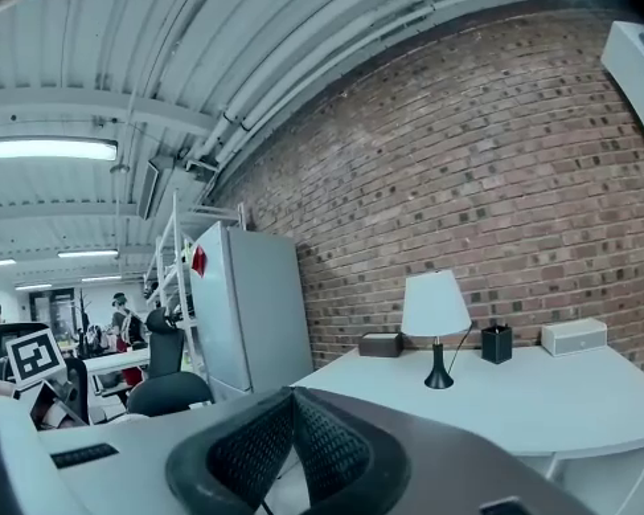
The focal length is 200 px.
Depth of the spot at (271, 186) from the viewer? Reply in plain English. Seen from the camera, the spot at (271, 186) lies at a depth of 1.62 m.
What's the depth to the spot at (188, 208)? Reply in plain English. The distance between the camera and the spot at (188, 208) comes out to 1.34 m.
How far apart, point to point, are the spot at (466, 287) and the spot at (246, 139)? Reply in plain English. The actual distance between the spot at (466, 287) and the spot at (246, 139) is close to 1.87 m.
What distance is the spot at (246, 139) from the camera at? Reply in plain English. In camera coordinates, the spot at (246, 139) has a depth of 1.56 m.
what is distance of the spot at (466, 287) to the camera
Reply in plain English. The depth of the spot at (466, 287) is 0.81 m.
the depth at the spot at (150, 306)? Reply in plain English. The distance from the camera to the spot at (150, 306) is 3.00 m.
